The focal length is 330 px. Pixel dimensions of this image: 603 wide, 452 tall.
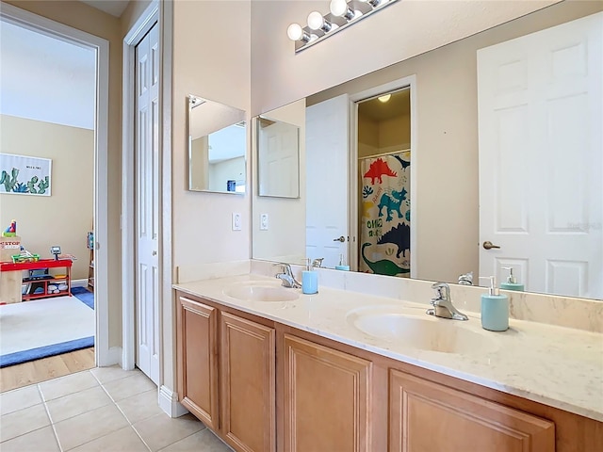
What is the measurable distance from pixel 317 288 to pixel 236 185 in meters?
0.89

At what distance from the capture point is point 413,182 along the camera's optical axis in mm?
1395

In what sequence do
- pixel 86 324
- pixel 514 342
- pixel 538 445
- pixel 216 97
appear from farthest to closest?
pixel 86 324
pixel 216 97
pixel 514 342
pixel 538 445

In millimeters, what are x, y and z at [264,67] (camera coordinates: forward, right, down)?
(2074, -236, -1008)

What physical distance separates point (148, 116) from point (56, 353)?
6.87 ft

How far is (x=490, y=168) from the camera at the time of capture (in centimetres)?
119

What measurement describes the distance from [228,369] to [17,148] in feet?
18.5

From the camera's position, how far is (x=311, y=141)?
6.06ft

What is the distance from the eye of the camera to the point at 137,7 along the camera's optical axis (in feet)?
7.38

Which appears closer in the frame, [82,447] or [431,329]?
[431,329]

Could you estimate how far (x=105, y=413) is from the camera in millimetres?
1860

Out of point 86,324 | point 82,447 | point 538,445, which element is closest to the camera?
point 538,445

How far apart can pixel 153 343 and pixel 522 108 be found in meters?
2.39

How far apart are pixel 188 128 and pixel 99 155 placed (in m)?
1.08

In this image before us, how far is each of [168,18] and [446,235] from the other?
186 cm

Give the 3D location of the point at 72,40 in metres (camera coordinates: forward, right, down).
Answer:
(2.37, -1.66, -1.34)

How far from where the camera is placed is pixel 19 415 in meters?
1.84

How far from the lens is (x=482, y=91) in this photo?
1.21 metres

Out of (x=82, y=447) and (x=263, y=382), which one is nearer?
(x=263, y=382)

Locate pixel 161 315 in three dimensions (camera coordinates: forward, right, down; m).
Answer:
(1.91, -0.82, 0.53)

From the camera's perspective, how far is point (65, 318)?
366 cm

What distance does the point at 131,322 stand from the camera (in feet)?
8.05
